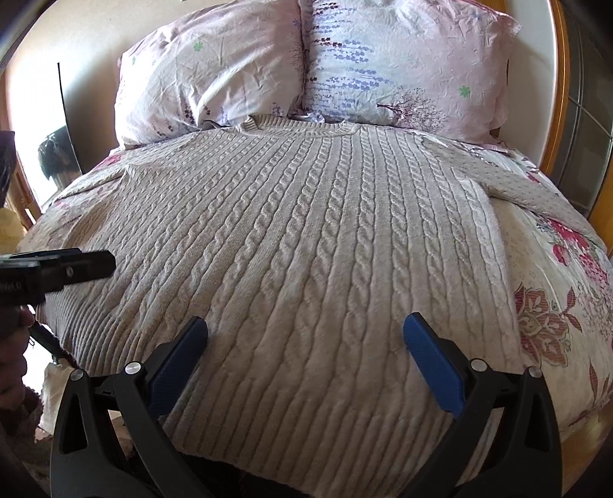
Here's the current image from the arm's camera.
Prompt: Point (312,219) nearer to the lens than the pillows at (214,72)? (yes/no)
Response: yes

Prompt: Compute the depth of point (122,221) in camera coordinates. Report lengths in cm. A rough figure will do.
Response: I'd say 20 cm.

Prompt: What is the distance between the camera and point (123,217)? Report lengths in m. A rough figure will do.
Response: Roughly 0.20 m from the viewpoint.

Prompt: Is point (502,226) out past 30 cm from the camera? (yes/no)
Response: no

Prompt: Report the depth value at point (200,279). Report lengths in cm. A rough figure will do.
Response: 14 cm from the camera.

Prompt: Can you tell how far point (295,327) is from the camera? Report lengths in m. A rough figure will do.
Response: Approximately 0.11 m.

